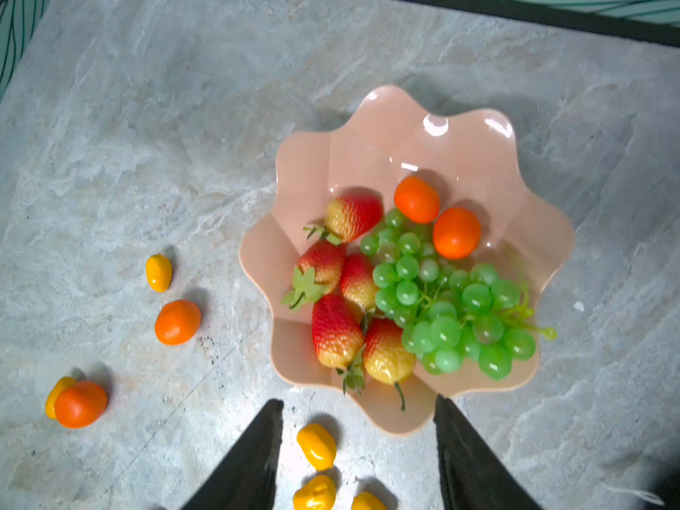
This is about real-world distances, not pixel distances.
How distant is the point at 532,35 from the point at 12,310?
682 mm

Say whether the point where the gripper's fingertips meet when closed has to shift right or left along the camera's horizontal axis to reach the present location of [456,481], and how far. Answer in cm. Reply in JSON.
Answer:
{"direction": "right", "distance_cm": 2.6}

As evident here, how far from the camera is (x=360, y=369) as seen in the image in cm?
23.2

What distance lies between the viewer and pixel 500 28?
1.001ft

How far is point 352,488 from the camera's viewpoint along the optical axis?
265 millimetres

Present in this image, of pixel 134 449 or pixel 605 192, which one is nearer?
pixel 605 192

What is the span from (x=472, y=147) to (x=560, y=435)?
0.241 metres

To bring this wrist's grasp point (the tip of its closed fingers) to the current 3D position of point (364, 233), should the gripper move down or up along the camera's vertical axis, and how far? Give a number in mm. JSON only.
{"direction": "up", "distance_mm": 69}

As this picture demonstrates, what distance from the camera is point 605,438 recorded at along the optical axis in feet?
0.752

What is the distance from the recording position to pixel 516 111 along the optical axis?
287mm

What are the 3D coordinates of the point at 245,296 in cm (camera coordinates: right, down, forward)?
(-10.1, 4.1, 31.6)

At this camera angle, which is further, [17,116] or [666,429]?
[17,116]

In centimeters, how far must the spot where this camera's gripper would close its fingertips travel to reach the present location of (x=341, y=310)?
14.8

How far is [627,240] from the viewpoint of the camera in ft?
0.813

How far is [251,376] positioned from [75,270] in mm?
262

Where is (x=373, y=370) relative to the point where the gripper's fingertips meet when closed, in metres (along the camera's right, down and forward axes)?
(0.021, 0.032, 0.123)

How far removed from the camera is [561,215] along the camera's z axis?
20.1 centimetres

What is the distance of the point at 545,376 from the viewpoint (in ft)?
0.805

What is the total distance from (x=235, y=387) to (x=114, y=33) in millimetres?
483

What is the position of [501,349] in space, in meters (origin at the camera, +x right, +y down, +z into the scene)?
(0.104, 0.057, 0.180)

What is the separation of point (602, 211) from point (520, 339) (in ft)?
0.573

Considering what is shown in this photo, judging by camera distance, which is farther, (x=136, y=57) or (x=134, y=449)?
(x=136, y=57)

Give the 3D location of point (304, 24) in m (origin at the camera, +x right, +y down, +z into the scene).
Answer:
(-0.043, -0.267, 0.356)

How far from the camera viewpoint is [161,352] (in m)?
0.325

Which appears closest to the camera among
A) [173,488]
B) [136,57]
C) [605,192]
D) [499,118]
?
[499,118]

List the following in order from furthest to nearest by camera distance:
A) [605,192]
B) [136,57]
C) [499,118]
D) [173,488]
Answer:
[136,57] → [173,488] → [605,192] → [499,118]

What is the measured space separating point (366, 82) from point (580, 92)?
0.719 feet
